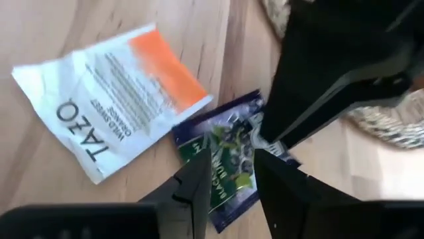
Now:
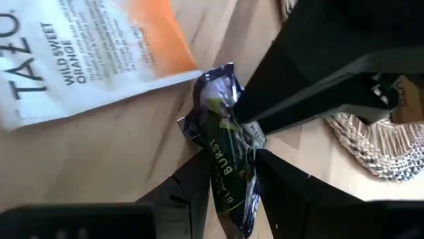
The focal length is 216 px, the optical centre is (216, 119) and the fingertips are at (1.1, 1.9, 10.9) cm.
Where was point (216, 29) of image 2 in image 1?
[215, 58]
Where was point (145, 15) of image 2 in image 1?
[156, 67]
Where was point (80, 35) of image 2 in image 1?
[117, 100]
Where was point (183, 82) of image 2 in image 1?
[198, 110]
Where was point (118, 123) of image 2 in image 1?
[156, 162]
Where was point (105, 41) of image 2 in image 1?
[134, 98]
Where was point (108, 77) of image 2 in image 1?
[145, 125]
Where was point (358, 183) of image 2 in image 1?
[382, 160]
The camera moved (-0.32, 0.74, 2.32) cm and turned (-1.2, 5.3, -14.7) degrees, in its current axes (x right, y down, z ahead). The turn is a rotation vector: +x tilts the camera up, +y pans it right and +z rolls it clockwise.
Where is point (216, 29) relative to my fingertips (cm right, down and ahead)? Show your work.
Match in image 1: (215, 58)
Lens distortion: small
With the camera's turn undone = (215, 58) rotated by (1.2, -5.3, 14.7) degrees = (211, 52)
Disparity in y = 52 - 29 = 23 px
Pixels from centre = 52 - 119 = -67 px
Depth = (focal length * move down - pixels from centre * move ahead) / disparity = (216 * 0.74 - (-67) * 2.32) / 23 = (159.84 - (-155.44)) / 23 = 315.28 / 23 = 13.7 cm
Right of the camera = (x - centre x) * depth / focal length = (216 - 216) * 13.7 / 216 = 0.0 cm
Down from the camera = (y - centre y) * depth / focal length = (29 - 119) * 13.7 / 216 = -5.7 cm
Offset = (right, down, depth) - fingertips = (0.0, -5.7, 13.7) - (1.1, 1.9, 10.9) = (-1.1, -7.6, 2.8) cm
Between the fingers? no
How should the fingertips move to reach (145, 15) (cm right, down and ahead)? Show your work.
Match in image 1: (156, 67)
Lens distortion: small
With the camera's turn undone = (156, 67) rotated by (1.2, -5.3, 14.7) degrees = (150, 44)
Disparity in y = 44 - 15 = 29 px
Pixels from centre = 44 - 119 = -75 px
Depth = (focal length * move down - pixels from centre * move ahead) / disparity = (216 * 0.74 - (-75) * 2.32) / 29 = (159.84 - (-174)) / 29 = 333.84 / 29 = 11.5 cm
Right of the camera = (x - centre x) * depth / focal length = (145 - 216) * 11.5 / 216 = -3.8 cm
Down from the camera = (y - centre y) * depth / focal length = (15 - 119) * 11.5 / 216 = -5.5 cm
Offset = (right, down, depth) - fingertips = (-3.8, -5.5, 11.5) - (1.1, 1.9, 10.9) = (-4.9, -7.4, 0.6) cm
Between the fingers? no
